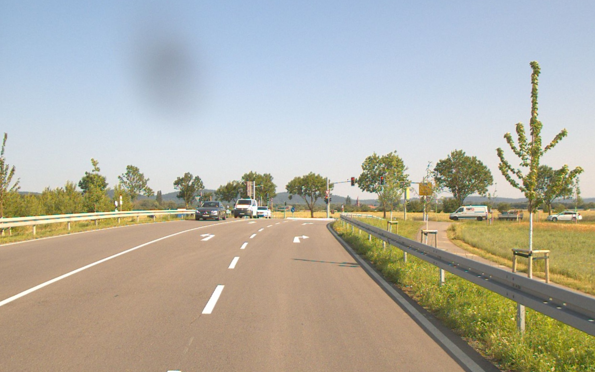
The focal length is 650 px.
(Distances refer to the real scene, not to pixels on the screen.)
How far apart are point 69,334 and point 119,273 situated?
622cm

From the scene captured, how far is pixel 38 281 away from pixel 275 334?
6147 millimetres

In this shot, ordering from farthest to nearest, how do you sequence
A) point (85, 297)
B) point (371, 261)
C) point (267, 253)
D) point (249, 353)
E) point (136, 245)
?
1. point (136, 245)
2. point (267, 253)
3. point (371, 261)
4. point (85, 297)
5. point (249, 353)

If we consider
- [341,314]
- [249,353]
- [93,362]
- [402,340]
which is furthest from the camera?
[341,314]

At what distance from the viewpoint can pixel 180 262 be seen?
15.9 m

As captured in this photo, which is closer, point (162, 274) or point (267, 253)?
point (162, 274)

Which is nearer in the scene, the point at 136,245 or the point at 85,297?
the point at 85,297

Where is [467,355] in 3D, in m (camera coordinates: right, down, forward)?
(1.74, 1.65, 6.64)

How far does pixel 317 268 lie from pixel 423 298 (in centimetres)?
508

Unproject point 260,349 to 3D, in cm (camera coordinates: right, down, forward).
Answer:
(-39, 162, 667)

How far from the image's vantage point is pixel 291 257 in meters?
18.0

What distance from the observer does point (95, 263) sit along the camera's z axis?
15.3 meters

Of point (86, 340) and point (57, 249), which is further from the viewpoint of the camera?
point (57, 249)

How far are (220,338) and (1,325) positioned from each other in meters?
2.69

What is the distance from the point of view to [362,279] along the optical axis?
13098 mm

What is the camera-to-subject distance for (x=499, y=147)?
15.3 meters

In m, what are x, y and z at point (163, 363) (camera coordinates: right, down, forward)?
(-1.29, 1.63, 6.18)

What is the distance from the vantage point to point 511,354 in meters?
6.42

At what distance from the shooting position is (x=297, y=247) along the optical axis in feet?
71.5

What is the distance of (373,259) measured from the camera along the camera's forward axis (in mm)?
17145

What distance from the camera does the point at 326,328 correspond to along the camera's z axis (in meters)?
8.03

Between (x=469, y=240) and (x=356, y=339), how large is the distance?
166 ft

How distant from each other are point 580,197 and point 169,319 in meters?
79.5
